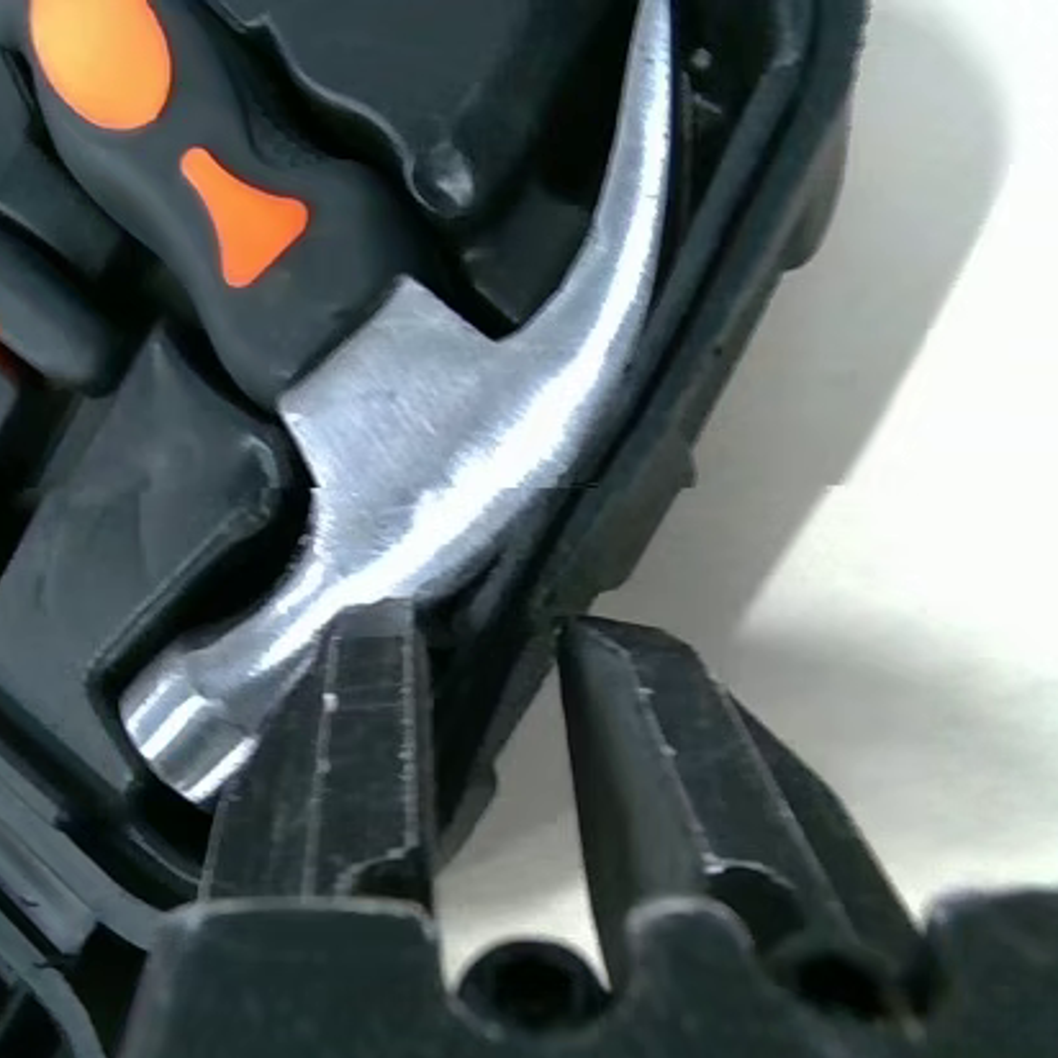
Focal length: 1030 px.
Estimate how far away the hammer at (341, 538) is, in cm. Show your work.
True size ≈ 9.0 cm
Opposite edges: (142, 756), (666, 184)
Size in pixels = √((666 - 142)² + (756 - 184)²) = 776 px
Distance from the camera = focal length · true size / size in pixels = 1030 · 9.0 / 776 = 11.9 cm
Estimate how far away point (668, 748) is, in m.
0.079
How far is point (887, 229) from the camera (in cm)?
12.0
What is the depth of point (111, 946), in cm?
13.0
